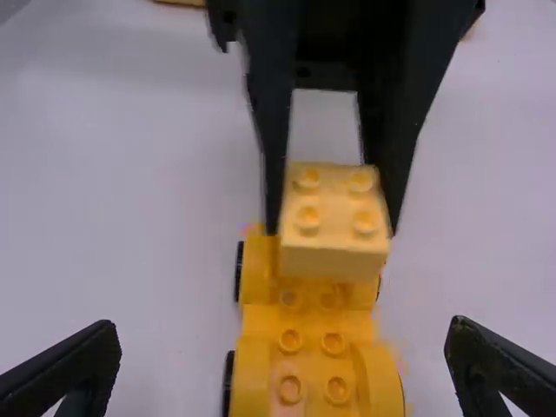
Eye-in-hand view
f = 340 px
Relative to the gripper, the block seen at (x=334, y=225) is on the right.
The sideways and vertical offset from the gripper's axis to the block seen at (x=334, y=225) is 0.016 m right and 0.023 m up.
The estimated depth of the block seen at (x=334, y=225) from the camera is 0.106 m.
